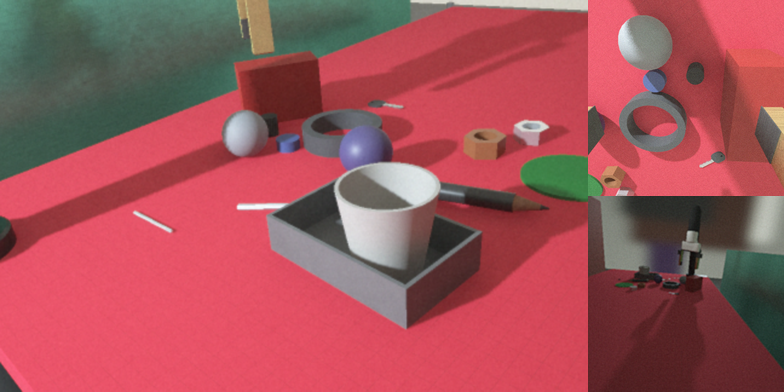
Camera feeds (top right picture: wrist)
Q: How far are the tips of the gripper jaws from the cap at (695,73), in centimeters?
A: 9.5 centimeters
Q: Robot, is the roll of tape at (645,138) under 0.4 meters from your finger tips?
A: yes
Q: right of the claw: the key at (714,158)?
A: yes
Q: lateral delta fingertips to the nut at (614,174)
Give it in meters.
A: left 0.140 meters
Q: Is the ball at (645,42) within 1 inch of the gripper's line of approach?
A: no
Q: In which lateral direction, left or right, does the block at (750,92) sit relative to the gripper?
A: right
